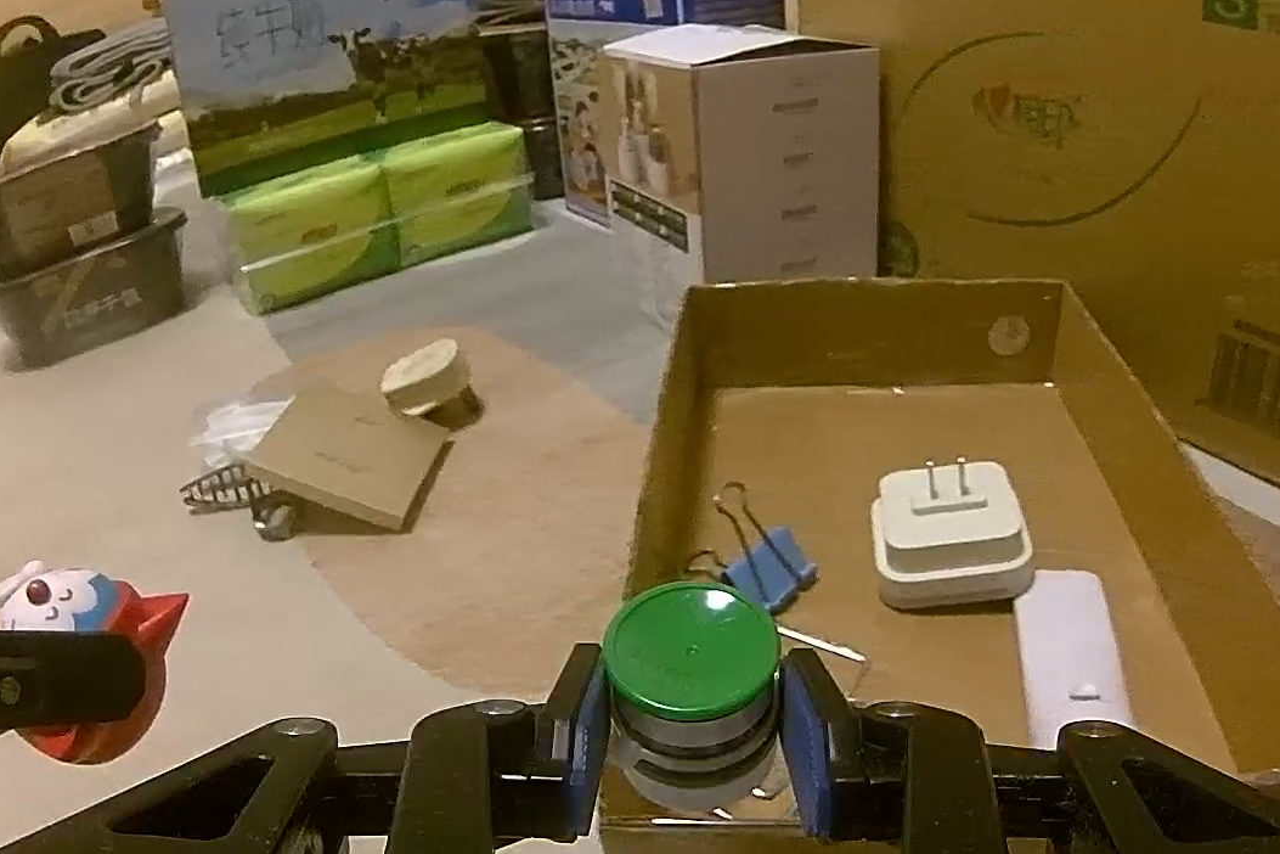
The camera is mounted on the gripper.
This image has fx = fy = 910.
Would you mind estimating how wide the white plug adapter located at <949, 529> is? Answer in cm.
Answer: Somewhere near 6.0 cm.
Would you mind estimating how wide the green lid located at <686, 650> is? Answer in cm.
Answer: Somewhere near 2.5 cm.
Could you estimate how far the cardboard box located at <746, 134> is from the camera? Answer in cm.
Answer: Around 48.9 cm.
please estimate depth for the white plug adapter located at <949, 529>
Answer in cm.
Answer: I'd say 34.4 cm.
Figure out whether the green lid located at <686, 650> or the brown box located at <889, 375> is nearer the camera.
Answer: The green lid, it seems.
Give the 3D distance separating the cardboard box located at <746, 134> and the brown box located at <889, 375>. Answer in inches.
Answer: 6.2 in
